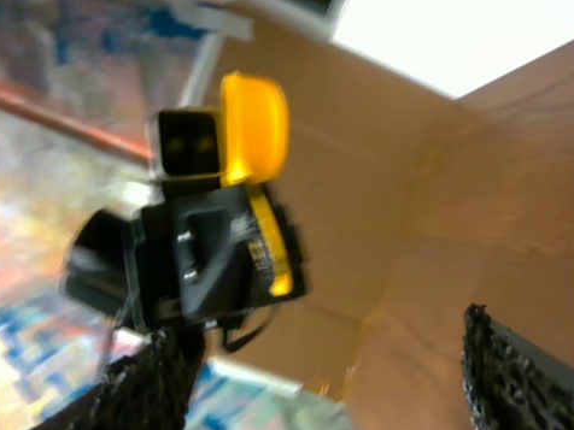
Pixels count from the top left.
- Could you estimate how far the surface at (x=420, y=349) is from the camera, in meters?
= 0.684
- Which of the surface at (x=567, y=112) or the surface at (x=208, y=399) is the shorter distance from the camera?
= surface at (x=567, y=112)
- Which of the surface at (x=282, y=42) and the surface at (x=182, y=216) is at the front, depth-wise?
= surface at (x=182, y=216)
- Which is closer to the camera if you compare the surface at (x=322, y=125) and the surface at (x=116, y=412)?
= surface at (x=116, y=412)
